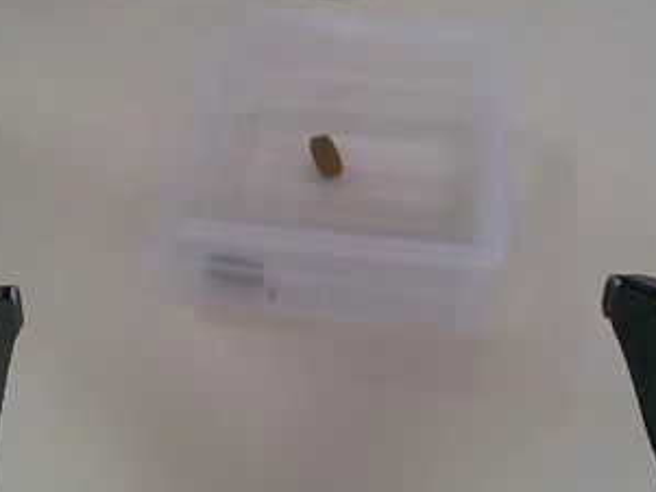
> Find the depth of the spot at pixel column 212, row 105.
33.6 cm
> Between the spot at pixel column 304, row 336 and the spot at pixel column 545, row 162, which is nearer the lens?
the spot at pixel column 304, row 336
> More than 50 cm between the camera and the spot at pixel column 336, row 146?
no
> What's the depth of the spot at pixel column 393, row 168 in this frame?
31.3 cm
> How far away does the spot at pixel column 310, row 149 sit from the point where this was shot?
32.0 cm
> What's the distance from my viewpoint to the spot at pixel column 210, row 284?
28.1 cm
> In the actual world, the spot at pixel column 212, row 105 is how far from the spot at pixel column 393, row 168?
7.7 cm
